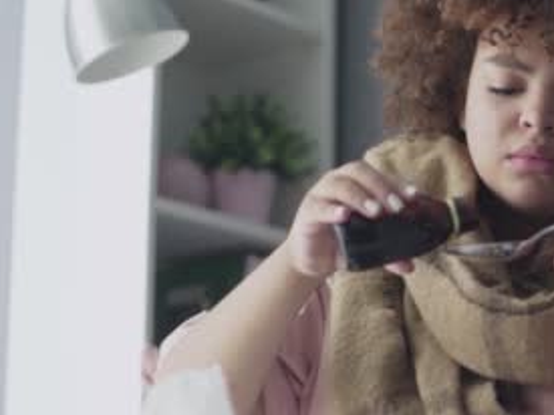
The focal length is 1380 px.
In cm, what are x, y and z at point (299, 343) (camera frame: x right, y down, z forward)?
(2, 13, 129)

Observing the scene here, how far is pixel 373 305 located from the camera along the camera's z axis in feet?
4.07

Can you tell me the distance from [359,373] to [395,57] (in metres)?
0.40

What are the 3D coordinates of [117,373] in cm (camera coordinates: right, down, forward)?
(-25, 26, 220)

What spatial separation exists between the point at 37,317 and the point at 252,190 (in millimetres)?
430

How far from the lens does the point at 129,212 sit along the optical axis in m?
2.23

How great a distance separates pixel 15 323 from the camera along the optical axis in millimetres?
2318

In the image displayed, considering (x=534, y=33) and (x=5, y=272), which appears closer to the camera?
(x=534, y=33)

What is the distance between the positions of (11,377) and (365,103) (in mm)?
826

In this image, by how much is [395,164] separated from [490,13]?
7.1 inches

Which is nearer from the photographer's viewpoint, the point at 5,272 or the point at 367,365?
the point at 367,365

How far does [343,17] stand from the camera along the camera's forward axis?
2.67 meters

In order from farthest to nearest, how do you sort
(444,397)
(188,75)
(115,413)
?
(188,75)
(115,413)
(444,397)

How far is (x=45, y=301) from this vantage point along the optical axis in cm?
230

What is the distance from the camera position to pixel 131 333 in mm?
2183

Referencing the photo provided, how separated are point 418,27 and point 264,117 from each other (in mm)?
1083

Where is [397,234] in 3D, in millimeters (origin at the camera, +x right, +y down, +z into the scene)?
(86, 19, 984)

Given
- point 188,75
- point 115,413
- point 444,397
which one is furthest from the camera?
point 188,75

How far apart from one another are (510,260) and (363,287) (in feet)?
0.45

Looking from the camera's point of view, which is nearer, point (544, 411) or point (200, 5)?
point (544, 411)

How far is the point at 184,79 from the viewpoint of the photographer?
2.64 metres

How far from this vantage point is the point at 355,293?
1246 mm

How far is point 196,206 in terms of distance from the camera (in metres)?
2.35
